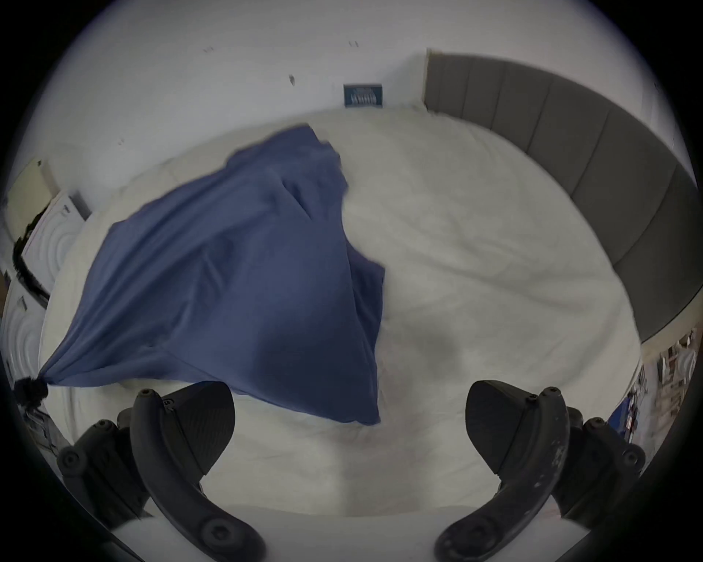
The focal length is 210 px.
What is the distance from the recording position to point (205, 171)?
377mm

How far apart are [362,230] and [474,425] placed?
0.208 metres

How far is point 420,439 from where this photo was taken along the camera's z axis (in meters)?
0.121

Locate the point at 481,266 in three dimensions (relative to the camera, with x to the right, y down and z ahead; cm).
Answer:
(14.3, -1.7, 20.0)

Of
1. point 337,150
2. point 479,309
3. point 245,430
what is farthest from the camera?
point 337,150

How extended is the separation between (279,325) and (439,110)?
0.921 metres

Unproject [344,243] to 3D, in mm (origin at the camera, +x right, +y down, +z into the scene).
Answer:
(-7, -40, 214)

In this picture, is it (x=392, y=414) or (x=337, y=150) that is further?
(x=337, y=150)

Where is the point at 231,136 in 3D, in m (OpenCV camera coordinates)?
(-0.439, -0.531, 0.551)

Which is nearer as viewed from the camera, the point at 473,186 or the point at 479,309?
the point at 479,309

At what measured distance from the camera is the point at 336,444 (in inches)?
4.86

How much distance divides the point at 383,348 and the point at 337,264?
8.9 cm

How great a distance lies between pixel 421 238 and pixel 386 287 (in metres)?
0.077

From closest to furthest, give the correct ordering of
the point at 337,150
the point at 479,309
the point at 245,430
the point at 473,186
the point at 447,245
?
the point at 245,430, the point at 479,309, the point at 447,245, the point at 473,186, the point at 337,150

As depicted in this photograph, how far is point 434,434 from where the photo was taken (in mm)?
122

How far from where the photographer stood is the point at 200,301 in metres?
0.180

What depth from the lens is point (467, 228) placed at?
9.01 inches

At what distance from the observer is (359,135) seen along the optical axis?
409 millimetres

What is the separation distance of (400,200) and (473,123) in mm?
533

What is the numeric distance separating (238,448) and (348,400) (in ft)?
0.346

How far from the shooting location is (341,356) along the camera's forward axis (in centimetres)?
15.3

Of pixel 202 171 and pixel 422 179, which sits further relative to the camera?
pixel 202 171

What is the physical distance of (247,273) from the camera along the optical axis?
198 mm
